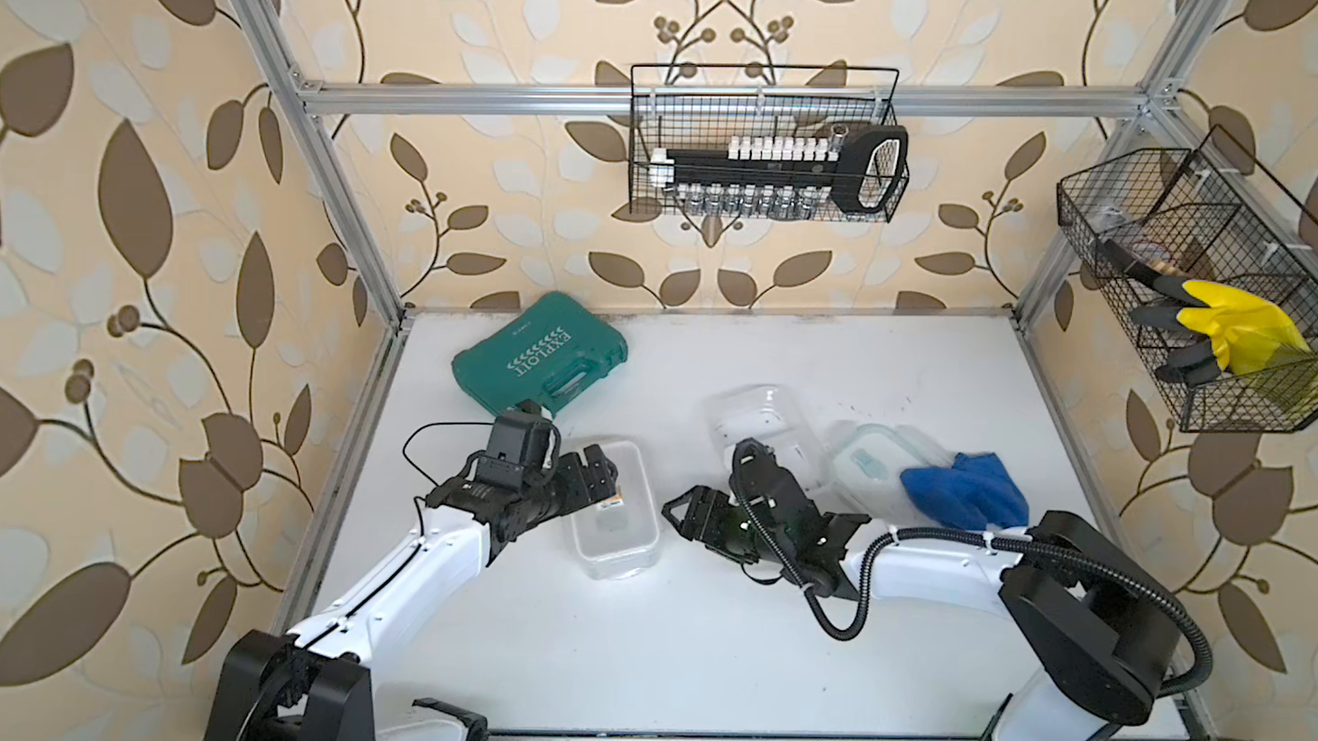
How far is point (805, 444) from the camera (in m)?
1.034
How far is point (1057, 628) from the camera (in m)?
0.456
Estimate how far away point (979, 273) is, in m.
1.201
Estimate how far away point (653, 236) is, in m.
1.141
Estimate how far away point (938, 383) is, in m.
1.128
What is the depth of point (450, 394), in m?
1.108
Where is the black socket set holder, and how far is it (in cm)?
(757, 174), 86.4 cm
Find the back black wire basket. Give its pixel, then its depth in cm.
(775, 143), 82.7 cm
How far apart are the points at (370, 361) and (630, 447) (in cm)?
57.7
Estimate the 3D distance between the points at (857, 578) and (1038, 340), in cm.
85.3
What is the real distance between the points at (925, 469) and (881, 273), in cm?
38.8
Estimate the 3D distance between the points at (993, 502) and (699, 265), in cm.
60.7
